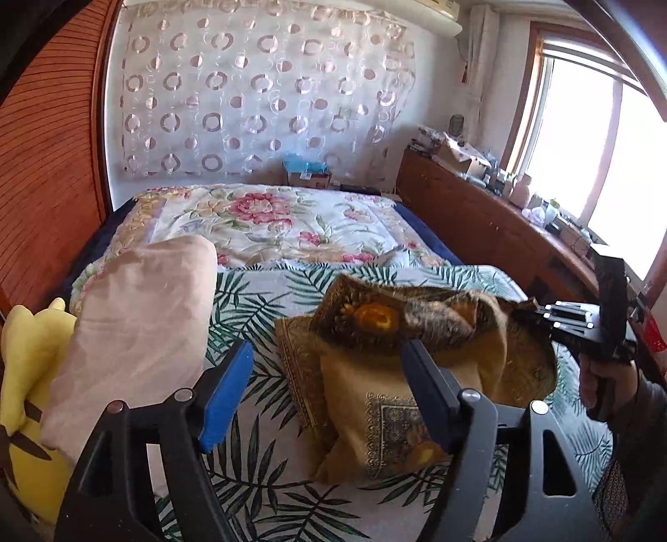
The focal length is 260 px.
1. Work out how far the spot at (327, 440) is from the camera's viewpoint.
approx. 0.16 metres
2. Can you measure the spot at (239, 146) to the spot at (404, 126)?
approx. 1.26 metres
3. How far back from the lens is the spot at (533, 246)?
approx. 1.01 metres
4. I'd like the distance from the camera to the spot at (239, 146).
approx. 1.55 metres
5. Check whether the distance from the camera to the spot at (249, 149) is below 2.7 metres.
yes
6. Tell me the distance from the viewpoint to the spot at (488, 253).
approx. 1.29 metres
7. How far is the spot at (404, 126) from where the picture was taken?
approx. 1.72 metres
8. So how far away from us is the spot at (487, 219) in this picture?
approx. 1.28 metres
